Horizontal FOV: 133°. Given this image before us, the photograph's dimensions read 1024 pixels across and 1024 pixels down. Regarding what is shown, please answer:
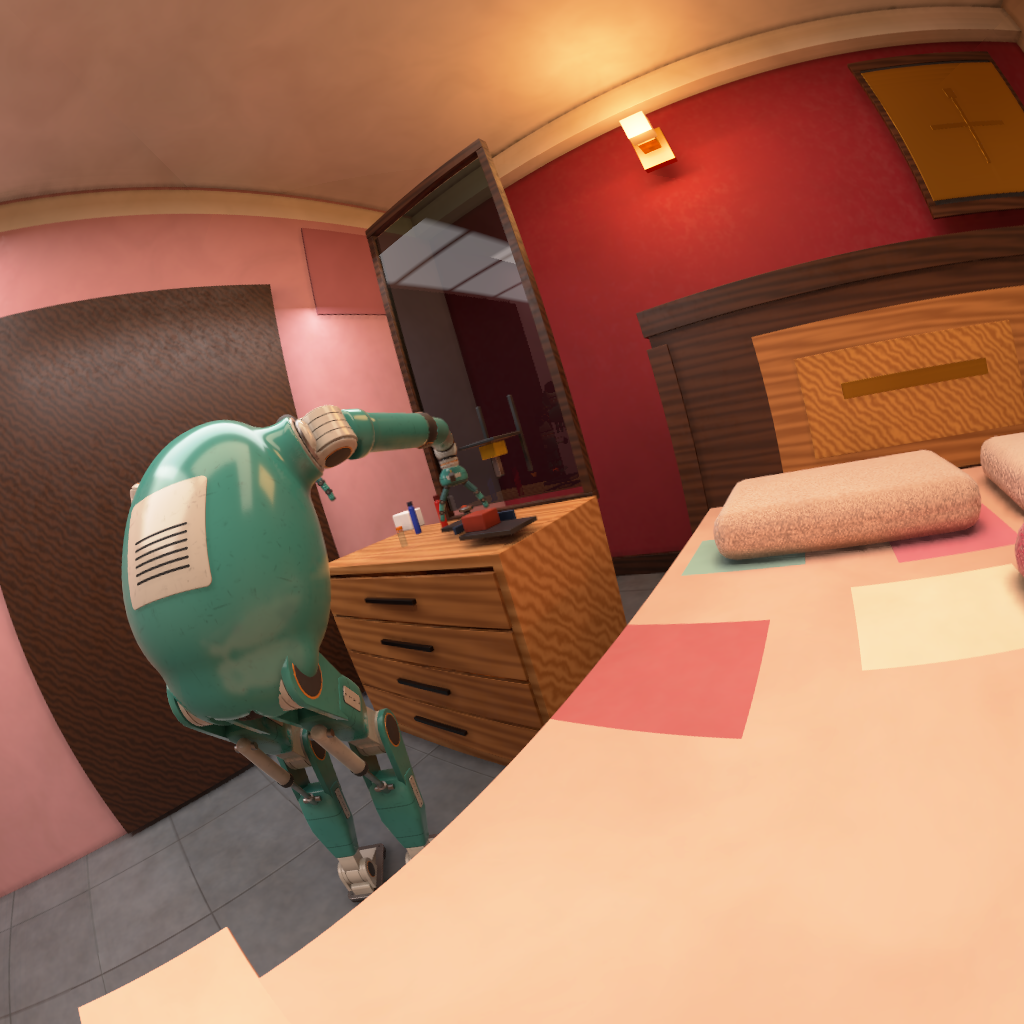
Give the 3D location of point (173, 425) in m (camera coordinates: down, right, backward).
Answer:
(-0.355, -1.391, -1.424)

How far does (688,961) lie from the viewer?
21.7cm

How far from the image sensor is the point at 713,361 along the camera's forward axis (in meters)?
1.518

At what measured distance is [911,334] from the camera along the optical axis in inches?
40.20

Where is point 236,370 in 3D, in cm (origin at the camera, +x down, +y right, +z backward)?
(-63.9, -124.5, -166.2)

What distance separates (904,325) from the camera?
102.8 cm

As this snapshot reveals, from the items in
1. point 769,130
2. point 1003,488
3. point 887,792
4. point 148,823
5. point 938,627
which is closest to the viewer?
point 887,792

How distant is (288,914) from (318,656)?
0.854 metres

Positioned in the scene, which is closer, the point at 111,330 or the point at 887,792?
the point at 887,792

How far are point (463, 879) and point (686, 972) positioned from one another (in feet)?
0.897

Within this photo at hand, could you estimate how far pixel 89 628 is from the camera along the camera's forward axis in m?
1.058

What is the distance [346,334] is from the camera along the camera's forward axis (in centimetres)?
221.3

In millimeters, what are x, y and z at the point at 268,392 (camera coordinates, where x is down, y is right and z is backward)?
(-554, -1129, -1788)

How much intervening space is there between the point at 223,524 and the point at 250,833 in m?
1.276

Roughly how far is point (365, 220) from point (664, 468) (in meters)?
2.462

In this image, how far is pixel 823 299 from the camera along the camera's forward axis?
46.84 inches

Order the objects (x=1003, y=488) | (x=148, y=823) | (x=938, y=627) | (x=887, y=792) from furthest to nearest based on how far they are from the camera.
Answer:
(x=148, y=823)
(x=1003, y=488)
(x=938, y=627)
(x=887, y=792)

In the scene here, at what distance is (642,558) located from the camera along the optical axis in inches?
100.55

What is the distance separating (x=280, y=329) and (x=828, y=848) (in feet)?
8.318

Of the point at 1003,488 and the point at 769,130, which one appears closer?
the point at 1003,488

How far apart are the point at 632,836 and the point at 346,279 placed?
8.991 ft

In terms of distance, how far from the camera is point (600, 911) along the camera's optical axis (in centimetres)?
30.5

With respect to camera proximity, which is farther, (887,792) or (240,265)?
(240,265)
